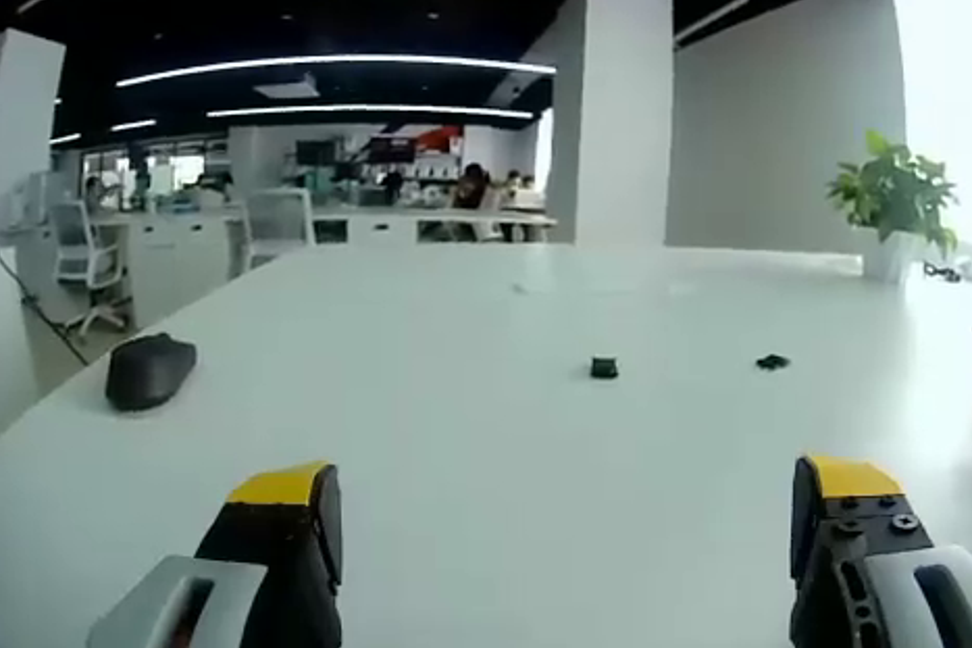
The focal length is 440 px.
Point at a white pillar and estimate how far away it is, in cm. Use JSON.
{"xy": [608, 36], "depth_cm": 278.7}
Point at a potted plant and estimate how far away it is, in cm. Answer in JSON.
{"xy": [896, 196], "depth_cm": 79.8}
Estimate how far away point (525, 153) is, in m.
5.219
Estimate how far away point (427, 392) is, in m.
0.261
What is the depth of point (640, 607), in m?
0.110
